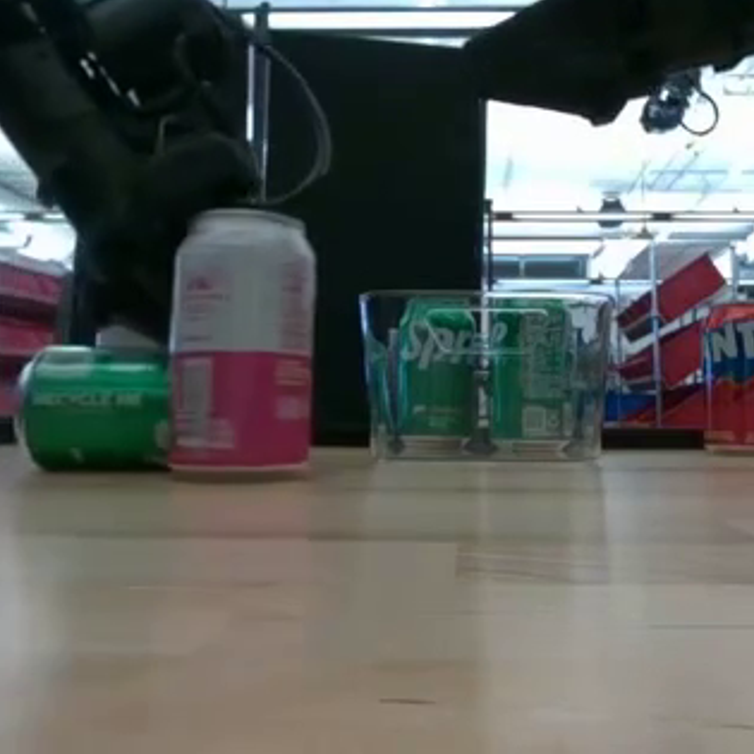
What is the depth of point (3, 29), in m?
0.427
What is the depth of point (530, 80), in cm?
43.4
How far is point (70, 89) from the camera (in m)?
0.417
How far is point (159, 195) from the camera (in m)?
0.355
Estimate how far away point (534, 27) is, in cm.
37.4
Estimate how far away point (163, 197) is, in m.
0.356
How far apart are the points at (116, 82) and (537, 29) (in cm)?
23.8
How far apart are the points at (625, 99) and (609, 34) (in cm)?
11.0
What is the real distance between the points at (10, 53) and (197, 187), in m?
0.143
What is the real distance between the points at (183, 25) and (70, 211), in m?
0.120
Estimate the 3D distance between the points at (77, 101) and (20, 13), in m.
0.068
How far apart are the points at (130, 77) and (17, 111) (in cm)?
6.2
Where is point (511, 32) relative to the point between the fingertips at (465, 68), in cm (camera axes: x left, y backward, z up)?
-2.2, 3.2, 0.7
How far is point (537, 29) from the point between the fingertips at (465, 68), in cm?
4.9
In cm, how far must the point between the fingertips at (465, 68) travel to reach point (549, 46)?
5.4
